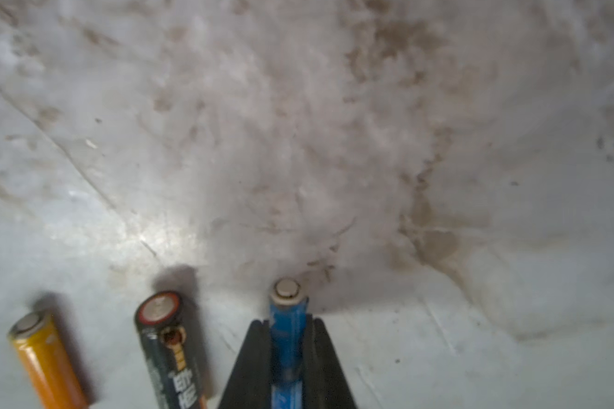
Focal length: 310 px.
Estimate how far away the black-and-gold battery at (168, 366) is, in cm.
8.8
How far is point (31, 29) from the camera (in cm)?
7.4
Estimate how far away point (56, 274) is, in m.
0.095
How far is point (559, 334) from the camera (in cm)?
11.0
